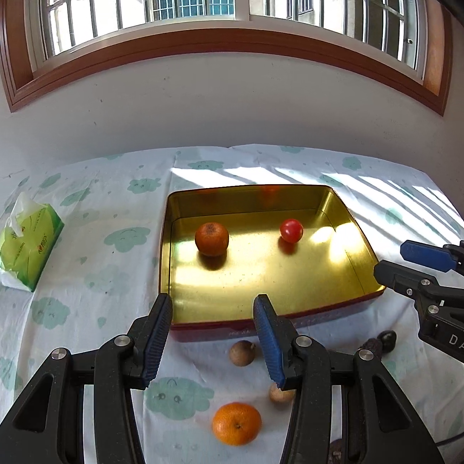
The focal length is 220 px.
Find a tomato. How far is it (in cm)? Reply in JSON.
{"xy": [291, 229], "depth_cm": 26.4}
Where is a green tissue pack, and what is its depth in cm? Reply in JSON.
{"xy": [33, 227], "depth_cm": 25.5}
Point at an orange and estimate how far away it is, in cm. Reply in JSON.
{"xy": [237, 422], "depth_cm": 12.7}
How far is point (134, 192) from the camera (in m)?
0.366
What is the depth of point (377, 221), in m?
0.303
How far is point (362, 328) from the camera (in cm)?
19.5
